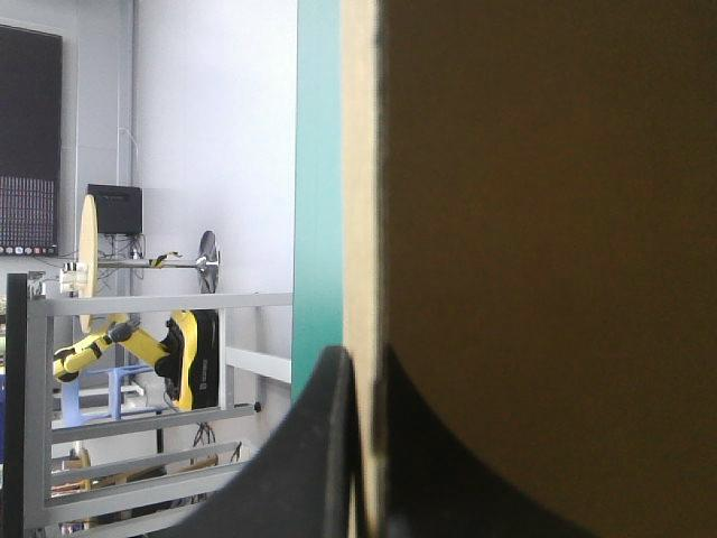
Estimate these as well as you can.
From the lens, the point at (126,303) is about 141 cm away.
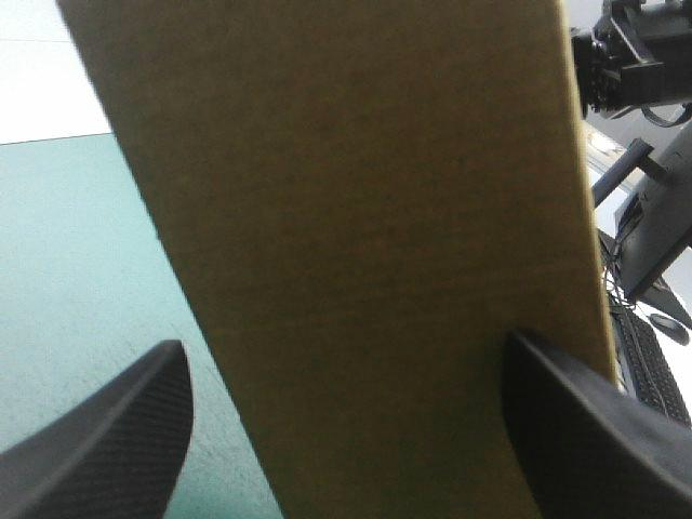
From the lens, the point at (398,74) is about 11 cm away.
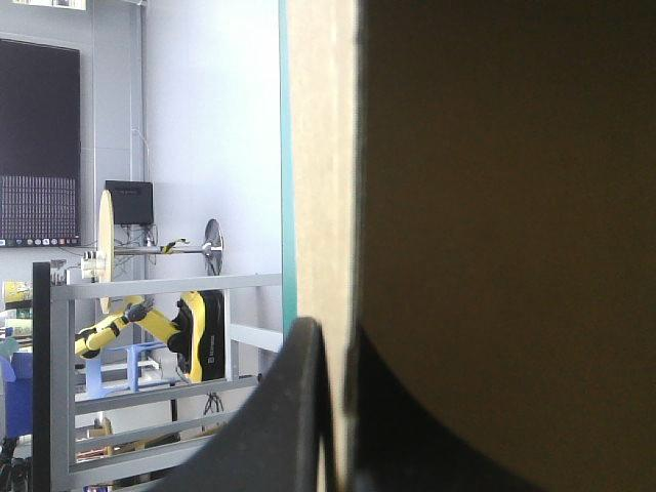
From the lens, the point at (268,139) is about 241 cm away.
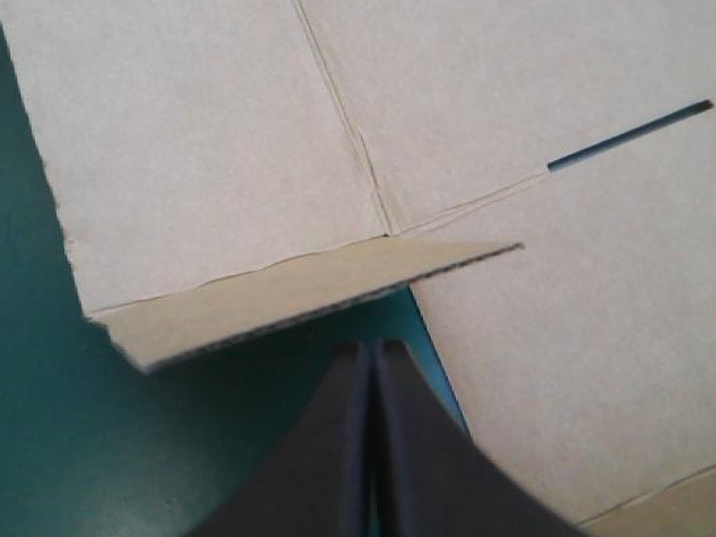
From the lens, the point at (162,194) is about 23 cm away.
